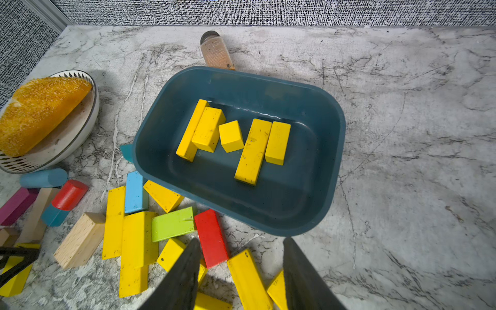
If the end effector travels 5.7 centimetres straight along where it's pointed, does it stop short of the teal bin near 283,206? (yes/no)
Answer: Yes
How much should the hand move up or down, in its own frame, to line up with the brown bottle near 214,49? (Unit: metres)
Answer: 0.099 up
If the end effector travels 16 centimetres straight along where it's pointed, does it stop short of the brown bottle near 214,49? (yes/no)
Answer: Yes
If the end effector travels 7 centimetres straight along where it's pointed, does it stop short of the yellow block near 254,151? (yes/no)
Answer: Yes
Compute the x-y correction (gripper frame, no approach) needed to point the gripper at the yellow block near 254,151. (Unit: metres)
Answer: 0.016 right, 0.022 down
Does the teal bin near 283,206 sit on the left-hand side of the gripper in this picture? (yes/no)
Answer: No
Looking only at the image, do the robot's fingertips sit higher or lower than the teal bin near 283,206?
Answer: Lower
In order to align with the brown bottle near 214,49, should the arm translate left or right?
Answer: left
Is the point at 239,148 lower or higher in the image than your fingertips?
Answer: Higher
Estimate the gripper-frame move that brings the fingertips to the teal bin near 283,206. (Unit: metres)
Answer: 0.053 right, 0.075 down, 0.112 forward
